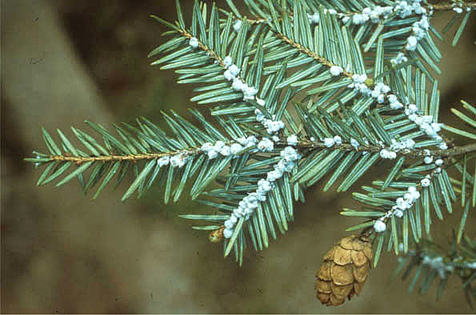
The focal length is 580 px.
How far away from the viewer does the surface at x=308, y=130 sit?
Around 14.1 cm
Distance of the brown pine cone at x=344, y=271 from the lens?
Around 14.3 cm
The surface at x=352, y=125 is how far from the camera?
Around 14.2 cm
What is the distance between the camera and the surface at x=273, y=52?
Around 14.8 cm
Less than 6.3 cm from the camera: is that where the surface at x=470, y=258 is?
No
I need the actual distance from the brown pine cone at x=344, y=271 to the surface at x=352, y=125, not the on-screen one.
Around 3.6 cm
